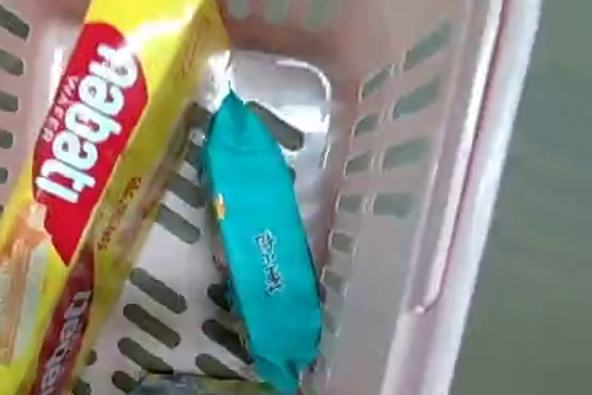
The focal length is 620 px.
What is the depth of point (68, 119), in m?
0.21
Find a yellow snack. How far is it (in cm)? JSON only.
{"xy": [77, 216], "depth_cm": 22.1}
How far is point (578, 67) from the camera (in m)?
0.29
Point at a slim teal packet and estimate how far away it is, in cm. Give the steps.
Pixel: (247, 176)
Edge pixels: (227, 95), (298, 387)
Size in the image = √((298 − 227)² + (387 − 95)²) = 301 px
True size ≈ 13.2 cm
Distance from the camera = focal length × true size / size in the image = 620 × 13.2 / 301 = 27.2 cm
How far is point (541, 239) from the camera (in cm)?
30.4
